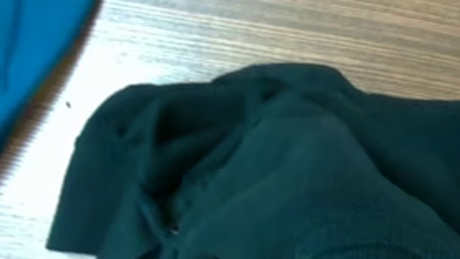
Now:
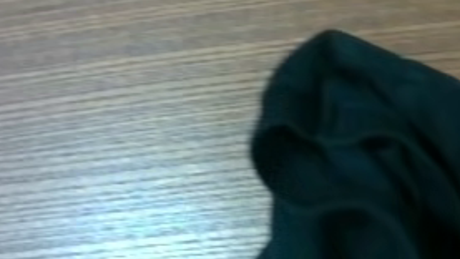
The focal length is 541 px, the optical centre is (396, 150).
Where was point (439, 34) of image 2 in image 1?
out of view
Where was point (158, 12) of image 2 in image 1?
out of view
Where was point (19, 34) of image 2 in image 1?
out of view
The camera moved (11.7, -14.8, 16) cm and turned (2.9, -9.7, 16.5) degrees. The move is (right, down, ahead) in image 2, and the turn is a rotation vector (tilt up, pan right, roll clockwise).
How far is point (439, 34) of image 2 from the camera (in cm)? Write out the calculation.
In image 1: out of view, so can't triangulate
Estimated depth ≈ 20.1 cm
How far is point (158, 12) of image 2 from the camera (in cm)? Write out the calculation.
In image 1: out of view, so can't triangulate
Estimated depth ≈ 21.7 cm
